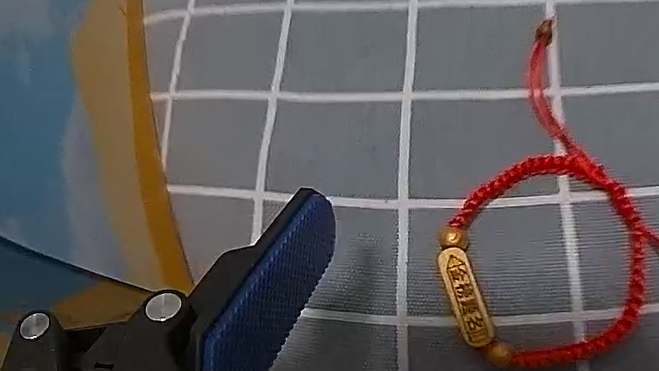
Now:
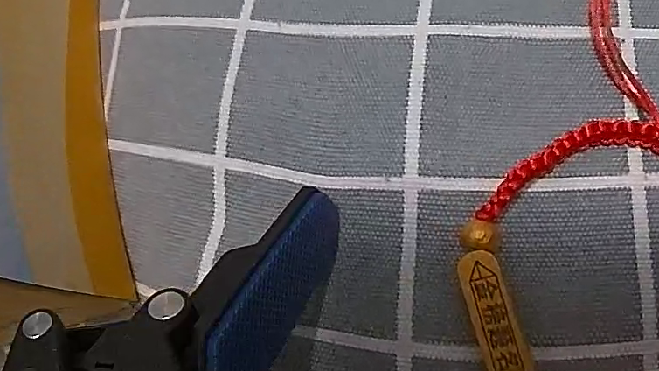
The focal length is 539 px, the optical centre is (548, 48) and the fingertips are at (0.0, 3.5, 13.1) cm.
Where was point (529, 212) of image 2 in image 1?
[487, 222]
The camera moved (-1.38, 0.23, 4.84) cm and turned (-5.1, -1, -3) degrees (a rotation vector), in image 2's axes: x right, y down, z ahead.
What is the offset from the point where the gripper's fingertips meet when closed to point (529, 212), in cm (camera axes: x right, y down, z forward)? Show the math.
In image 1: (487, 222)
Lens distortion: too large to triangulate
Depth by eye ≈ 11.0 cm
Right of the camera ≈ -0.4 cm
Down from the camera ≈ 3.5 cm
Offset = (right, down, depth) - fingertips = (-0.4, 3.5, 11.0) - (0.0, 3.5, 13.1) = (-0.4, 0.0, -2.1) cm
Between the fingers? yes
